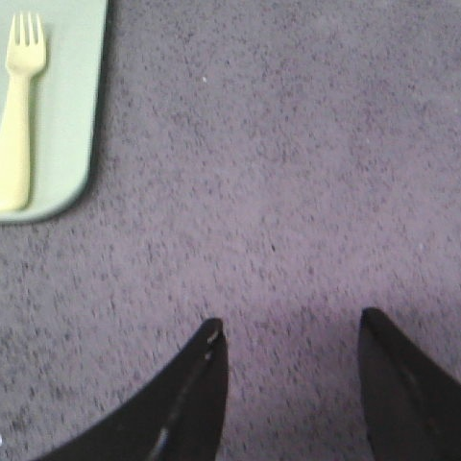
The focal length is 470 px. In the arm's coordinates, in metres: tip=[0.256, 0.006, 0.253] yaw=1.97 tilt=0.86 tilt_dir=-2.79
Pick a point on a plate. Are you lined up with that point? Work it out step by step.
Plate: pixel (63, 91)
Where the gripper would land, going straight down: (284, 416)
Error right in the image: about -0.148 m
Error up in the image: about 0.203 m
Image right, in the arm's axes = (cos(yaw), sin(yaw)) = (cos(1.97), sin(1.97)) = (-0.389, 0.921)
Image up, in the arm's axes = (-sin(yaw), cos(yaw)) = (-0.921, -0.389)
Move = error right * image right + error up * image up = -0.148 * (-0.389, 0.921) + 0.203 * (-0.921, -0.389) = (-0.129, -0.215) m
New position = tip + move = (0.256, 0.006) + (-0.129, -0.215) = (0.127, -0.209) m
Length of the move = sqrt((-0.129)^2 + (-0.215)^2) = 0.251 m
Lined up (within 0.02 m)? 0.251 >= 0.02, so no
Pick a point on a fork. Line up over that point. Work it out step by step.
Fork: pixel (10, 172)
Where the gripper would land, going straight down: (284, 416)
Error right in the image: about -0.163 m
Error up in the image: about 0.135 m
Image right, in the arm's axes = (cos(yaw), sin(yaw)) = (cos(1.97), sin(1.97)) = (-0.389, 0.921)
Image up, in the arm's axes = (-sin(yaw), cos(yaw)) = (-0.921, -0.389)
Move = error right * image right + error up * image up = -0.163 * (-0.389, 0.921) + 0.135 * (-0.921, -0.389) = (-0.061, -0.203) m
New position = tip + move = (0.256, 0.006) + (-0.061, -0.203) = (0.195, -0.197) m
Length of the move = sqrt((-0.061)^2 + (-0.203)^2) = 0.212 m
Lined up to begin with (within 0.02 m)? 0.212 >= 0.02, so no
